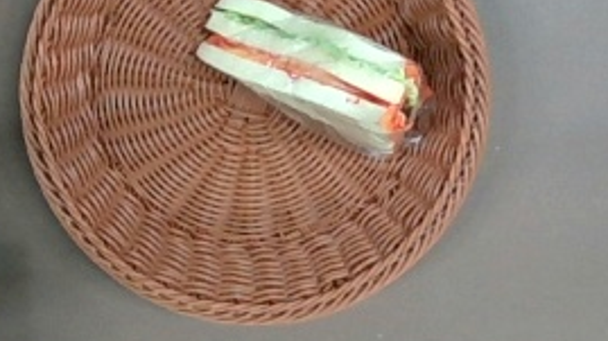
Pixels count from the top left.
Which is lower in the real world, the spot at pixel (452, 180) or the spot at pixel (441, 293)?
The spot at pixel (441, 293) is lower.
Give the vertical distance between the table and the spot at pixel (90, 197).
Its height is 3.6 cm.
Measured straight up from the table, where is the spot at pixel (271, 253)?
Its height is 1.9 cm.
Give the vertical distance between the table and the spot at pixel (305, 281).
Its height is 3.9 cm.
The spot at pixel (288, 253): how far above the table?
It's 2.1 cm up.
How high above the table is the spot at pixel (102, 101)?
It's 1.5 cm up.
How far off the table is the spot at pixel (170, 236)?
It's 2.1 cm up.
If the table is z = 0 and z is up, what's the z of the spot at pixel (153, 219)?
It's 1.9 cm up.
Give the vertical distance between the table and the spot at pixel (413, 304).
Its height is 0.0 cm.
